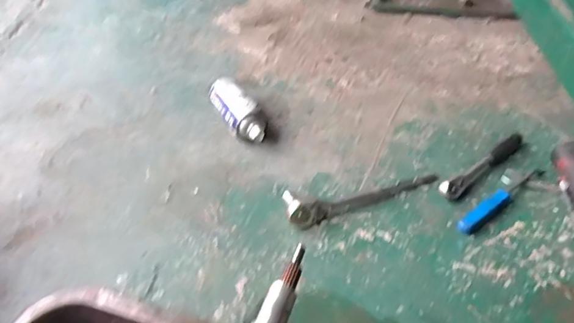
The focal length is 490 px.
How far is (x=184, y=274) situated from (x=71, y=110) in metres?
0.50

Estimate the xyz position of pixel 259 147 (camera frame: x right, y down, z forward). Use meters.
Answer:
(-0.049, -0.025, 0.850)

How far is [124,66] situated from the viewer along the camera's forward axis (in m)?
1.06

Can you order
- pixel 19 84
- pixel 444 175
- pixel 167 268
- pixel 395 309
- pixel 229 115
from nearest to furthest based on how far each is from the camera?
pixel 395 309, pixel 167 268, pixel 444 175, pixel 229 115, pixel 19 84

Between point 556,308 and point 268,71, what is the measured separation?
0.68 m

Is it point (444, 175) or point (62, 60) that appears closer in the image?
point (444, 175)

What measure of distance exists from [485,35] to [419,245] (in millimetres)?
653

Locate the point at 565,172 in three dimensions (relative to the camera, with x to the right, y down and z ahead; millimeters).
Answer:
(399, 16, 697)

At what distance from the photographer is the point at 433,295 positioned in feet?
1.99

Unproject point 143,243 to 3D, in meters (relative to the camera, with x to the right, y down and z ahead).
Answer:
(-0.209, 0.119, 0.710)

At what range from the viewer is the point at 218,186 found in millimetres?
782

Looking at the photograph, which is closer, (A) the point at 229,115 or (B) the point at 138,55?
(A) the point at 229,115

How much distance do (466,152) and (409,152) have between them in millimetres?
91

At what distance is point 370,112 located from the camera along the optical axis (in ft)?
2.94

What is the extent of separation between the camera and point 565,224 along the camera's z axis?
678 millimetres

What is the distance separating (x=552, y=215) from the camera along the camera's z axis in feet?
2.27

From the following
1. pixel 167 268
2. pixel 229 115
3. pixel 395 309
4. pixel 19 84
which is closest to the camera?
pixel 395 309

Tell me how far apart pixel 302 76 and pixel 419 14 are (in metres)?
0.37

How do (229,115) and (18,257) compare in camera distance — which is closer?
(18,257)

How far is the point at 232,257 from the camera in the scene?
2.220ft

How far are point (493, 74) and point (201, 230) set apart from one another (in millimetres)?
660

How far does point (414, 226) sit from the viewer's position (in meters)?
0.70

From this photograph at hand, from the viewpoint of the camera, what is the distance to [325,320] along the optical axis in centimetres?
59.9
